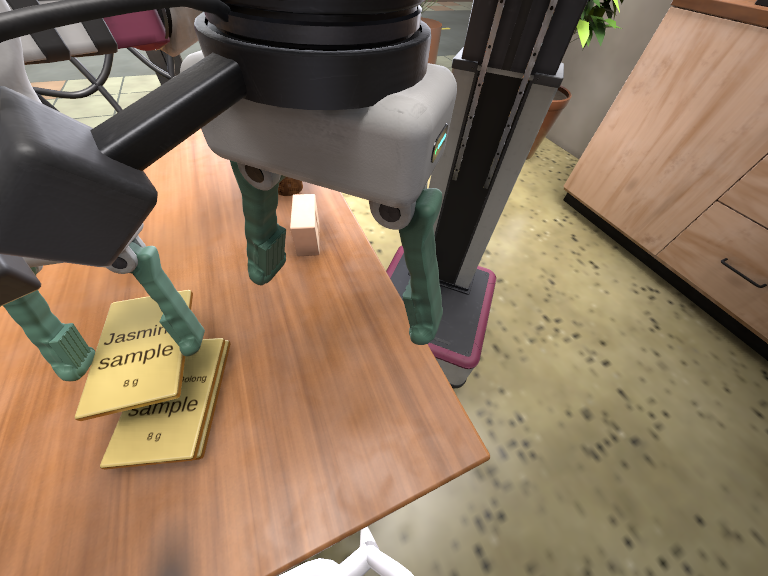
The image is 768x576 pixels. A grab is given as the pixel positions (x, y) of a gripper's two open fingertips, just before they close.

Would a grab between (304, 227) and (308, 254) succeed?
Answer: No

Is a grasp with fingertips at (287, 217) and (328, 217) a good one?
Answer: Yes

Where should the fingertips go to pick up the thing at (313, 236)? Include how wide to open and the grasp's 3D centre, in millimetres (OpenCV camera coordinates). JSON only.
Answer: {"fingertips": [[287, 229], [325, 228]], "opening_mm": 51, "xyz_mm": [-105, -81, 405]}

